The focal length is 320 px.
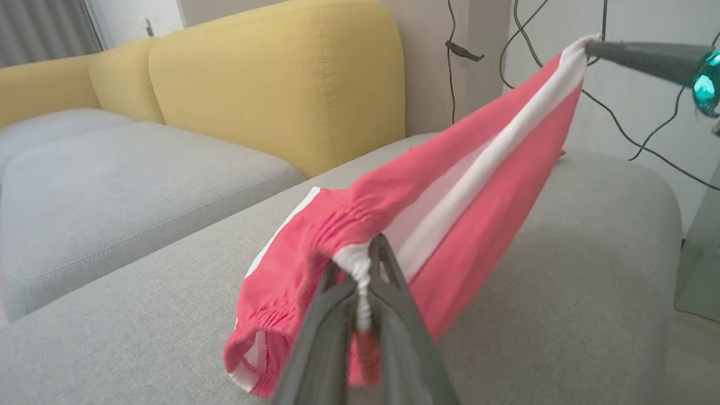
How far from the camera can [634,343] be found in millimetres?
252

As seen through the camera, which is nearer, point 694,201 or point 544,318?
point 544,318

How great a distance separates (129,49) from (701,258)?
2.145 m

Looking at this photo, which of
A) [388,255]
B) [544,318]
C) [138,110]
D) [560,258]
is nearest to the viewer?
[388,255]

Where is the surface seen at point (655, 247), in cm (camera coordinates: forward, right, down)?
(34.7, 33.3, 5.1)

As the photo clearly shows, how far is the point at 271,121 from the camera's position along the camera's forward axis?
835mm

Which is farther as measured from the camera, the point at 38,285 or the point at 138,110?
the point at 138,110

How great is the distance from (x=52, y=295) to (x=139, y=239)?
137mm

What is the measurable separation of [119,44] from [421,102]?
265.4 centimetres

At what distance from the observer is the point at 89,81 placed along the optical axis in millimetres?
2126

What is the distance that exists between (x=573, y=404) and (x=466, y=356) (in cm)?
7.5

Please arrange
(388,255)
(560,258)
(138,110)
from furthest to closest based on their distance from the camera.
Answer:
(138,110) → (560,258) → (388,255)

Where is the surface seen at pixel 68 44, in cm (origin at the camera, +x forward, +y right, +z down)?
(267.3, -249.4, -135.5)

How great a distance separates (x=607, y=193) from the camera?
44.1 cm

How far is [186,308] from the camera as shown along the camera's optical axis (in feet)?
0.948

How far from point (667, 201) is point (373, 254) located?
1.869 feet

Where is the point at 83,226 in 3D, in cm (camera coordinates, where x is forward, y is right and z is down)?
(52.4, -46.4, 4.0)

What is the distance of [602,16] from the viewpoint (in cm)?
65.9

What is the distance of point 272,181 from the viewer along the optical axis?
703 mm

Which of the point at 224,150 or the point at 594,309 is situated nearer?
the point at 594,309

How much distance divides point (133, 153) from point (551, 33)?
1065 mm

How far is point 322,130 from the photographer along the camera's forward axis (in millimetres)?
742

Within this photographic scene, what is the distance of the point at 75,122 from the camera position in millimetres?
1552
